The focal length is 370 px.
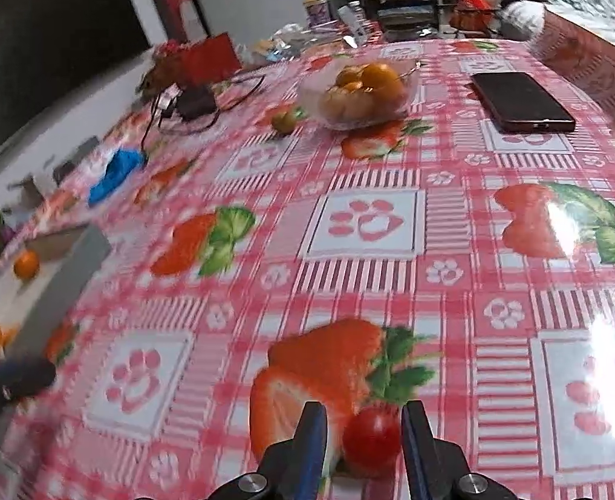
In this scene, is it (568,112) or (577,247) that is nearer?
(577,247)

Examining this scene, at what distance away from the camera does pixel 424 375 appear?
0.145 meters

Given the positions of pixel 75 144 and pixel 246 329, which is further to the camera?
pixel 75 144

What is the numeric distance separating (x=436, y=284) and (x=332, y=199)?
11.0cm

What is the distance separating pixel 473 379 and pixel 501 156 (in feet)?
0.626

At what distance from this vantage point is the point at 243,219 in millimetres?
283

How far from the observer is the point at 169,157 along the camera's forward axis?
0.470 meters

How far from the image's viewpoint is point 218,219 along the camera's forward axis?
0.974 ft

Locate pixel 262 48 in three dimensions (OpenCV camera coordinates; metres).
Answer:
(-0.166, -0.668, 1.098)

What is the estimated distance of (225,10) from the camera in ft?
12.455

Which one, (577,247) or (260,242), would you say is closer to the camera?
(577,247)

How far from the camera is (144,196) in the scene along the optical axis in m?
0.399

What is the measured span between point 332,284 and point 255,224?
0.314ft

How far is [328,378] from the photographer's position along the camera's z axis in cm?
15.9

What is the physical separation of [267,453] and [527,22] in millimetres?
2317

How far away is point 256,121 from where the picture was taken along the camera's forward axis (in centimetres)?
45.5

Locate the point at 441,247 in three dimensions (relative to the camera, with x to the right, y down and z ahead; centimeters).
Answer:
(7.4, -0.3, 19.8)

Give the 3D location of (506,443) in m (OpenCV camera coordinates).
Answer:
(0.074, 0.071, 0.111)

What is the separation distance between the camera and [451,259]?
0.189m

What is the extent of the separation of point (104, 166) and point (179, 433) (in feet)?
1.841

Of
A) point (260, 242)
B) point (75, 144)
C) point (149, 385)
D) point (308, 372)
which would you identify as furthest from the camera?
point (75, 144)

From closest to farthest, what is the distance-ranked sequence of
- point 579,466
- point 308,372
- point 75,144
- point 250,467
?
point 579,466, point 250,467, point 308,372, point 75,144

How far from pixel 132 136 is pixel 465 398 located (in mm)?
706
